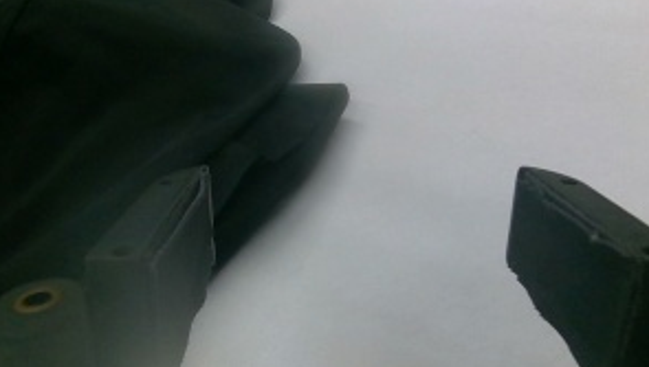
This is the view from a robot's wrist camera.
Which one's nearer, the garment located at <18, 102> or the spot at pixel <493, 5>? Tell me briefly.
Going with the garment located at <18, 102>.
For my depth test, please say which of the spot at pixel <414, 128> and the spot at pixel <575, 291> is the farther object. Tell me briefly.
The spot at pixel <414, 128>.
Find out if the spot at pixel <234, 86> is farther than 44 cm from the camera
nope
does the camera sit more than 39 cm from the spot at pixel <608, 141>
nope
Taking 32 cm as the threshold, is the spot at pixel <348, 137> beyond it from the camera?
nope
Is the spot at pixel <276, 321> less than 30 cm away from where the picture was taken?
yep
